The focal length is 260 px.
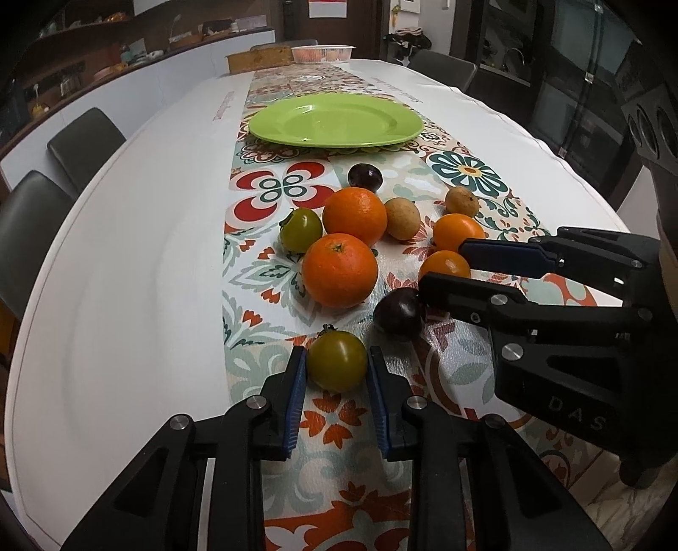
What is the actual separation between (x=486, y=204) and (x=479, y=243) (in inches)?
4.28

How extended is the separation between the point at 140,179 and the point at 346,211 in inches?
11.70

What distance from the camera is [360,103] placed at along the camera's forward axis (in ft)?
1.056

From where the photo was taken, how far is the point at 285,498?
0.291 feet

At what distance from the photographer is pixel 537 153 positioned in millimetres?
319

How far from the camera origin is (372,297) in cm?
14.9

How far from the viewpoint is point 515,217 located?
0.648 ft

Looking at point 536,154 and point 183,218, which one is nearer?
point 183,218

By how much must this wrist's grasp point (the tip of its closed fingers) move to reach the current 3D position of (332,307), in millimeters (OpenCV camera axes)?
(-2, -25, 4)

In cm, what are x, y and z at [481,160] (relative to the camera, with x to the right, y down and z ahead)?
(18.1, -15.8, 25.9)

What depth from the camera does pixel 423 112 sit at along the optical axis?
354mm

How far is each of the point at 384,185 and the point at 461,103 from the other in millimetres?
478

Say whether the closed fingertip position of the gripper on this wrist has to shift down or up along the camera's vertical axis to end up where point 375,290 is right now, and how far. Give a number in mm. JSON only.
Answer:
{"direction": "up", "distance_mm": 34}

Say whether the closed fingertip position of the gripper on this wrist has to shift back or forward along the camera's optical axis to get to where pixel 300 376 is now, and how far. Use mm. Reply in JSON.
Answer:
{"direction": "back", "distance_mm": 30}

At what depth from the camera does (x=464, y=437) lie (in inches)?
2.48

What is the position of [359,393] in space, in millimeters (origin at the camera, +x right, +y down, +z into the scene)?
(12, 51, 119)

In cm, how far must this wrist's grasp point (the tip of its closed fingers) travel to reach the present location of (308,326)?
2.2

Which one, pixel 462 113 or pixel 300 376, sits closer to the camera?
pixel 300 376

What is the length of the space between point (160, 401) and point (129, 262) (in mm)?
126

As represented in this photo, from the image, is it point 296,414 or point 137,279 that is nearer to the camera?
point 296,414

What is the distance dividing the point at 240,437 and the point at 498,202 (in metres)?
0.266

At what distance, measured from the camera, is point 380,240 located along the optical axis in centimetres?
17.4

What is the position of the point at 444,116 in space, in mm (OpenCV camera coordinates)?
(190, -301, 355)

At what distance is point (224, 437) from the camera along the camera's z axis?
0.060 m

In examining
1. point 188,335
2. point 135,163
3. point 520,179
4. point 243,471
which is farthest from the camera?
point 135,163

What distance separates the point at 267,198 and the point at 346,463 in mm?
194

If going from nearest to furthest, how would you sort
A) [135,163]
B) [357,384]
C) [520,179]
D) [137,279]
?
[357,384] < [137,279] < [520,179] < [135,163]
